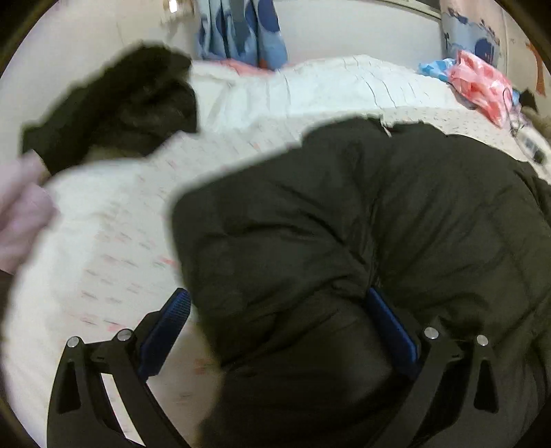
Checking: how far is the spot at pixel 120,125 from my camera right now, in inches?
Somewhere near 12.4 inches.
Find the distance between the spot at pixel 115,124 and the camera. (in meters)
I'd say 0.311 meters.
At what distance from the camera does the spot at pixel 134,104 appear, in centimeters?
Around 32.3 centimeters.
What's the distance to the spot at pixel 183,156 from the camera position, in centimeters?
Roughly 34.2 centimeters from the viewpoint.
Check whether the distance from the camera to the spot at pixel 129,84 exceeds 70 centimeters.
nope
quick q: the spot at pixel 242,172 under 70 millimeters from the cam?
nope
